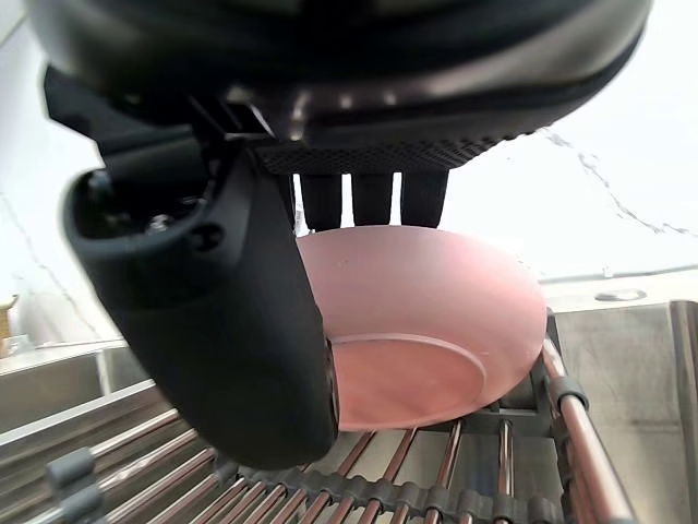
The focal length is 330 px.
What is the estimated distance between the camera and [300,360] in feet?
0.223

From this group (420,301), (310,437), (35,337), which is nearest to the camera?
(310,437)

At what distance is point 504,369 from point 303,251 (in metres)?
0.076

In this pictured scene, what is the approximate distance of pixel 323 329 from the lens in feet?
0.284

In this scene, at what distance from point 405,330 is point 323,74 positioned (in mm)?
70

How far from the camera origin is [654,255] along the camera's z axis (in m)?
0.313

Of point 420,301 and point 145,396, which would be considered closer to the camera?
point 420,301

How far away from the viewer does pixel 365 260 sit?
9.8 centimetres

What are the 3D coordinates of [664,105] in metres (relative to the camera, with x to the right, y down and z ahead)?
(0.295, -0.152, 0.304)

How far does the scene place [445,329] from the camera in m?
0.099

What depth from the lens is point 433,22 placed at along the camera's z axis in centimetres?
4.4

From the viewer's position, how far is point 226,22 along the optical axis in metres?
0.044

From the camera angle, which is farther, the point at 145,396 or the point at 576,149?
the point at 576,149

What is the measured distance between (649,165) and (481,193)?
0.502 ft

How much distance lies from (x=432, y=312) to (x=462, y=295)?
0.036 ft

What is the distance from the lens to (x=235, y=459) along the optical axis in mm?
73

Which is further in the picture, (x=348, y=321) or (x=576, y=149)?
(x=576, y=149)

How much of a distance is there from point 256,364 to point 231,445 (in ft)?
0.078

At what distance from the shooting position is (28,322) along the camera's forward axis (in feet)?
2.805

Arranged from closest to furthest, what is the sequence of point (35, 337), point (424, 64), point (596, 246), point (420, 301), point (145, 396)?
point (424, 64) < point (420, 301) < point (145, 396) < point (596, 246) < point (35, 337)

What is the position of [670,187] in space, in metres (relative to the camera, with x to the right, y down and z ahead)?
(0.299, -0.074, 0.306)

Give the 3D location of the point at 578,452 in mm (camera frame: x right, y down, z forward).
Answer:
(57, 47, 82)

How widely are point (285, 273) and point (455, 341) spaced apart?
2.41 inches
